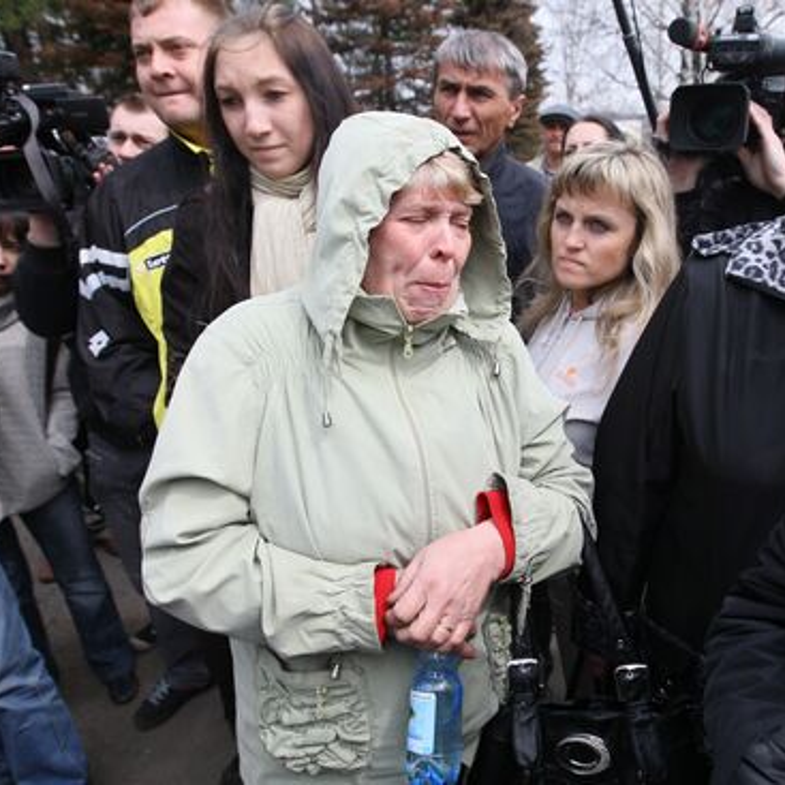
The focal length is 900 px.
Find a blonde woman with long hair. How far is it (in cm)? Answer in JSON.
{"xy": [597, 274], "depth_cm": 137.6}
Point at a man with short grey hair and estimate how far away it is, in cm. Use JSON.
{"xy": [486, 122], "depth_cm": 177.4}
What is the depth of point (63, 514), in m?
1.727
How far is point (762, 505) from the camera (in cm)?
93.4
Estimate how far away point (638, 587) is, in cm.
110.0
